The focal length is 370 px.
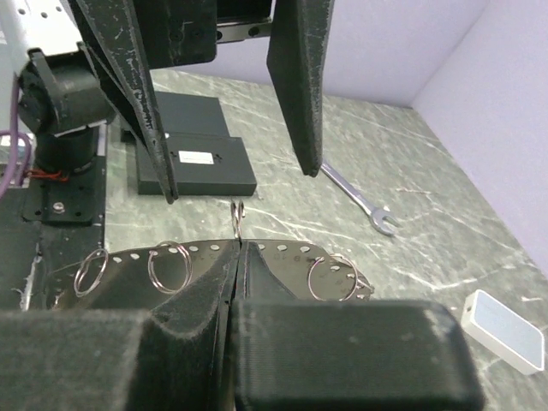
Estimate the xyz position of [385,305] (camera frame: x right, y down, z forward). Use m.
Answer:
(0.010, 0.009, 0.034)

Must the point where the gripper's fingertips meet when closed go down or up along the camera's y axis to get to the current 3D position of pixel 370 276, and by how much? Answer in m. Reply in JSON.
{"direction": "down", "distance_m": 0.080}

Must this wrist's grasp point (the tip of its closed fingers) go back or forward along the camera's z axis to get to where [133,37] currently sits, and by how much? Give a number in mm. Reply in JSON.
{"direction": "back", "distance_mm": 19}

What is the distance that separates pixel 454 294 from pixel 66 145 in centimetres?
55.1

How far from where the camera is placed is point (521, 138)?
2.317 feet

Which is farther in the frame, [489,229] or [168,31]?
[489,229]

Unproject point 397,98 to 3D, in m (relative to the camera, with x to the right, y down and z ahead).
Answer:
(0.306, -0.265, 0.933)

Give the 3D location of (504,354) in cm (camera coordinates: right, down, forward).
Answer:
(30.1, 19.5, 49.5)

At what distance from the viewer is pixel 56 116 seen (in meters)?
0.346

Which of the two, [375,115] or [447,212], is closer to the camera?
[447,212]

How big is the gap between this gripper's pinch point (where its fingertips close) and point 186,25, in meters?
0.108

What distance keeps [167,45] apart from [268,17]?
56mm

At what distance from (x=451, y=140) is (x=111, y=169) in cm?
71.6

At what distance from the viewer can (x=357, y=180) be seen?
65.1 centimetres

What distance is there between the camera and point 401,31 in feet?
2.556

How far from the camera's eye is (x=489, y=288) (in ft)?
1.916

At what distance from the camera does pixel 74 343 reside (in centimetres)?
3.1

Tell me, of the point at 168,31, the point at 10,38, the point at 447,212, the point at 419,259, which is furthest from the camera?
the point at 447,212

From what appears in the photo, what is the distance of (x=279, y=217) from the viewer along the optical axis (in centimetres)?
52.8

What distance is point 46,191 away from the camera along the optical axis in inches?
16.28

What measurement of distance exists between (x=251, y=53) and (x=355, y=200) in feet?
1.170

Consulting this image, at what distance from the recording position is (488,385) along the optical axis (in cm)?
46.6

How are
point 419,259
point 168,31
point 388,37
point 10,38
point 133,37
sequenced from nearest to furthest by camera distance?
point 133,37
point 168,31
point 10,38
point 419,259
point 388,37

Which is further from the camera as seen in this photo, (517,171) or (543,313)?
(517,171)

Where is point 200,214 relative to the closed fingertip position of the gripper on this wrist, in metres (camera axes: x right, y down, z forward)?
(-0.084, -0.006, 0.333)

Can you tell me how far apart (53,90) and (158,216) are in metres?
0.183

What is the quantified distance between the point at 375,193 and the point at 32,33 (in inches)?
20.64
